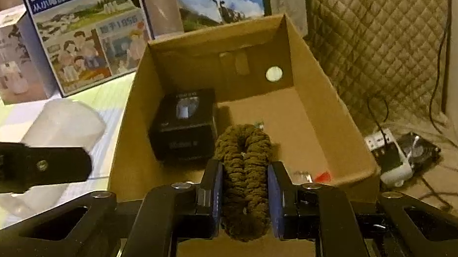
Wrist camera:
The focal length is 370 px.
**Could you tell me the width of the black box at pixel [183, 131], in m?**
roughly 0.082 meters

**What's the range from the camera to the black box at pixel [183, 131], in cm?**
I'd say 44.1 centimeters.

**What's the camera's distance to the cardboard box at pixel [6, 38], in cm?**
Maybe 61.9 centimeters.

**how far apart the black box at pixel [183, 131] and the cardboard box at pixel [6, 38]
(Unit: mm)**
That's roughly 459 millimeters.

